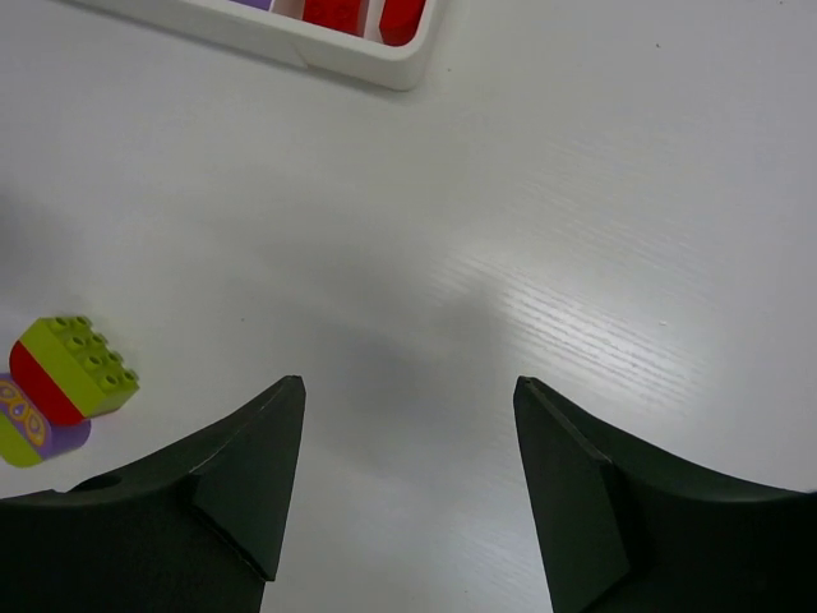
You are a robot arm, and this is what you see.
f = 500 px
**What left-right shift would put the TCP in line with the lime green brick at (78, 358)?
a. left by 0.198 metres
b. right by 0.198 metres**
a

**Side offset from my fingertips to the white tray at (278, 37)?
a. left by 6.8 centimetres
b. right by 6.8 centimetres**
a

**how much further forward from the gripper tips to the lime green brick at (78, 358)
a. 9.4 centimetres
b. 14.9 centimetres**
a

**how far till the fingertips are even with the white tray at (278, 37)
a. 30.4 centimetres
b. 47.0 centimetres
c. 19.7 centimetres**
c

